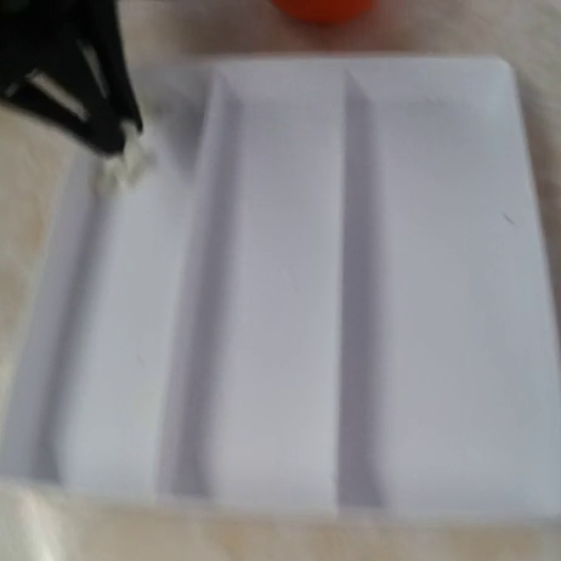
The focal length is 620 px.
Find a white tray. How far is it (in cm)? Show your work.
Position in the image: (304, 324)
Endpoints: (41, 282), (549, 290)
Apparent size = √((549 − 41)² + (290 − 282)²) = 508 px
Real size ≈ 27.8 cm
Distance = focal length × real size / apparent size = 620 × 27.8 / 508 = 33.9 cm
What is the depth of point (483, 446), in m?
0.288
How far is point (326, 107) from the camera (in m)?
0.396
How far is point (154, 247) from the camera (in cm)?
35.9
